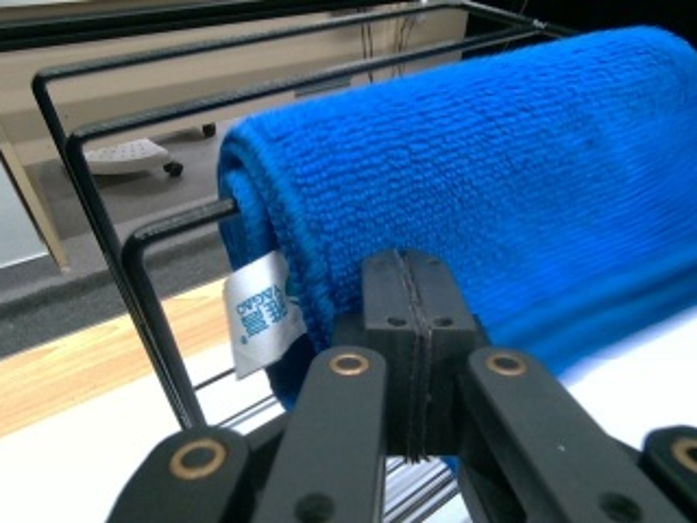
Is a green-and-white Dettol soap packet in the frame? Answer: no
300 cm: is the spot at (186, 203) farther than that from the camera? Answer: no
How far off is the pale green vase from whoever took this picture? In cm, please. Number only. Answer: no pale green vase in view
At which pixel can you see a small white care tag, and how far away, in cm? Answer: (260, 312), 9.5 cm
Where along the depth axis is the towel @ (543, 186), counting from the camera? In cm, please. Number only. Answer: 13.3
